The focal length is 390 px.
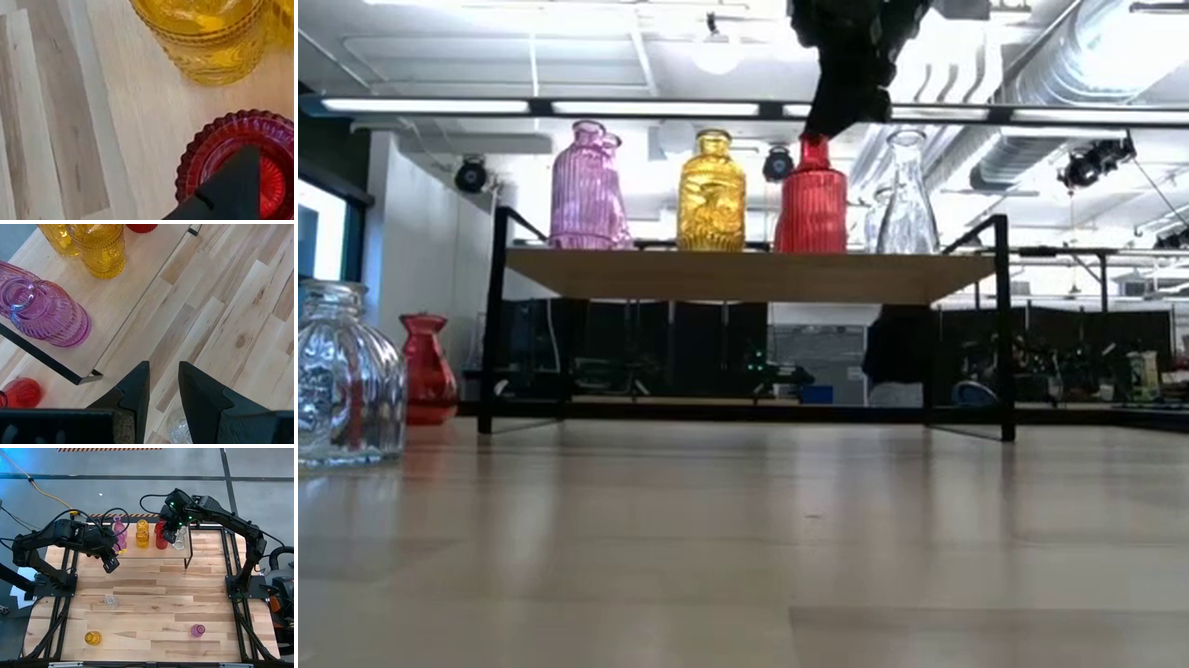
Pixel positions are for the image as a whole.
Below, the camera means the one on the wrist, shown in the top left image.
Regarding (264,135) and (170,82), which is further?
(170,82)

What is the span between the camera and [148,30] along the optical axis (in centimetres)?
26.2

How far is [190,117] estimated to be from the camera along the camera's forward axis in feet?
0.796

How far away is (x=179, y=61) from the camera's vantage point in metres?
0.210

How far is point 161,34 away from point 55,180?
27.6 centimetres

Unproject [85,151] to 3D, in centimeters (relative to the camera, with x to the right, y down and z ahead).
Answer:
(-5.7, 4.0, 41.4)

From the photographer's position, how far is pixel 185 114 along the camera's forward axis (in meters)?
0.244

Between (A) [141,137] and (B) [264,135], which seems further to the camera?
(A) [141,137]

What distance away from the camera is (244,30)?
171 millimetres

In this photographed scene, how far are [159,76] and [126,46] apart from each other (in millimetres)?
30

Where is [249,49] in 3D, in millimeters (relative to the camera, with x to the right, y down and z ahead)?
(53, -32, 199)

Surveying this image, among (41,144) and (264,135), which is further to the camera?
(41,144)

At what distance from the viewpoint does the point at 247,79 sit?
23.8cm

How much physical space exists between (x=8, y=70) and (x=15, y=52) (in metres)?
0.020

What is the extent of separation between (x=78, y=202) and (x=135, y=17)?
21.1 centimetres

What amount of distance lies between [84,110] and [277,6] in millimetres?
267

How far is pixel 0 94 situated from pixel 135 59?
234mm

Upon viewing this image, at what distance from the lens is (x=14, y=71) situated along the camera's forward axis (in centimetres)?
45.1

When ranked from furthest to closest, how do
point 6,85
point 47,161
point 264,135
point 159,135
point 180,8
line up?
1. point 6,85
2. point 47,161
3. point 159,135
4. point 180,8
5. point 264,135

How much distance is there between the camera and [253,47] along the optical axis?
202 mm

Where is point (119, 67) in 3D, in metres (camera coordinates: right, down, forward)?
(-0.016, -0.028, 0.262)

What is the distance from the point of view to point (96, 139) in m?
0.413

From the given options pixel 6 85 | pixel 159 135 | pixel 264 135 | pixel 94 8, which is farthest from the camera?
pixel 6 85
